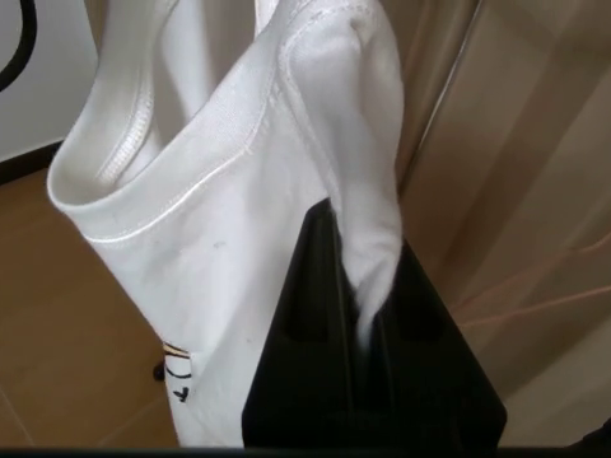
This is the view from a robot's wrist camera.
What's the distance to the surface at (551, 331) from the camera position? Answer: 29 inches
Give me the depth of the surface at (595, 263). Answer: 24 inches
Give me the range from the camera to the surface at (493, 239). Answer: 28 inches
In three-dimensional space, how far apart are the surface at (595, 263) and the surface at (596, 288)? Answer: 2 inches
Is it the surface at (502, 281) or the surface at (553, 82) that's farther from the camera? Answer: The surface at (502, 281)
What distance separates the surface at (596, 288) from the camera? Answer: 25 inches
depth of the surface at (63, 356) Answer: 43 inches
